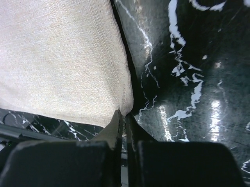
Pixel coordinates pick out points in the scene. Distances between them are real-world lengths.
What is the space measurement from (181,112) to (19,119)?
30.8 cm

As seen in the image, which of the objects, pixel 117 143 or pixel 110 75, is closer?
pixel 117 143

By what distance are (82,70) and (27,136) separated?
312 mm

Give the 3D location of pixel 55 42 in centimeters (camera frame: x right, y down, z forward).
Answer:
(-5.9, -4.4, 12.7)

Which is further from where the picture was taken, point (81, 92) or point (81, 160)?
point (81, 92)

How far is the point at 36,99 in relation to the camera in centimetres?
20.4

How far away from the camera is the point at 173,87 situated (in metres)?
0.112

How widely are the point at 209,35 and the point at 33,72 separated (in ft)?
0.558

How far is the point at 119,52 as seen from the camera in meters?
0.109

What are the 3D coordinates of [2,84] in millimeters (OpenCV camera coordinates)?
(-179, -16, 218)

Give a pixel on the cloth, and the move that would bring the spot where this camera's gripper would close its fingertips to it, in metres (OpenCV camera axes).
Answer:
[62, 58], offset (-0.055, -0.052, -0.013)

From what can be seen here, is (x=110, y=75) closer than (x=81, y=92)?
Yes

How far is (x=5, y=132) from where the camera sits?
1.282 feet

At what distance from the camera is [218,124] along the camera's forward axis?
0.117m

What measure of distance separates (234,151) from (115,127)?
0.105 m

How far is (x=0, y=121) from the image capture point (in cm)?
35.6

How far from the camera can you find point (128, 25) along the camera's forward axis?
9.6 centimetres

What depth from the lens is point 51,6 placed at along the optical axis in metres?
0.106
